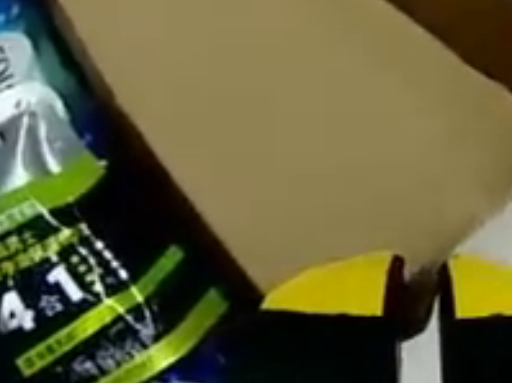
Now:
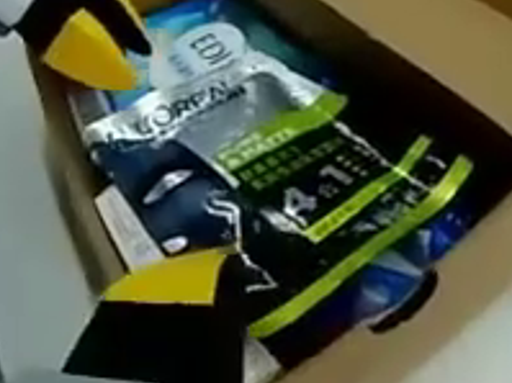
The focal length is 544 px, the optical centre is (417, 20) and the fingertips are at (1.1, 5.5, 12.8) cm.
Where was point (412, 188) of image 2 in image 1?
[149, 322]
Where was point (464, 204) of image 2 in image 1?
[216, 351]
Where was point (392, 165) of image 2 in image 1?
[131, 282]
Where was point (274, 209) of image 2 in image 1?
out of view
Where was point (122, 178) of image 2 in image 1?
out of view
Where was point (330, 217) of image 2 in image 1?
[47, 344]
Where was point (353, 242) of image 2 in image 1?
out of view
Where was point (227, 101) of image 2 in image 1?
out of view
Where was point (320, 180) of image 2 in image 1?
[45, 288]
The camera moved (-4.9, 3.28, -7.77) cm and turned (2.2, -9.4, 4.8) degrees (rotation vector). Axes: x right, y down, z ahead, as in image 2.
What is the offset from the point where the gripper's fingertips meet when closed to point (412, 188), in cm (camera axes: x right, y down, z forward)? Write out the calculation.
Match in image 1: (149, 322)
Lens distortion: too large to triangulate
Depth by eye ≈ 21.7 cm
Right of the camera ≈ -0.2 cm
Down from the camera ≈ 7.0 cm
Offset = (right, down, depth) - fingertips = (-0.2, 7.0, 21.7) - (1.1, 5.5, 12.8) = (-1.3, 1.5, 8.9) cm
Between the fingers? no
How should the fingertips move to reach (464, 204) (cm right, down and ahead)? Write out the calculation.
Match in image 1: (216, 351)
Lens distortion: too large to triangulate
Depth by eye ≈ 21.6 cm
Right of the camera ≈ 2.0 cm
Down from the camera ≈ 7.7 cm
Offset = (right, down, depth) - fingertips = (2.0, 7.7, 21.6) - (1.1, 5.5, 12.8) = (0.9, 2.2, 8.8) cm
Between the fingers? no
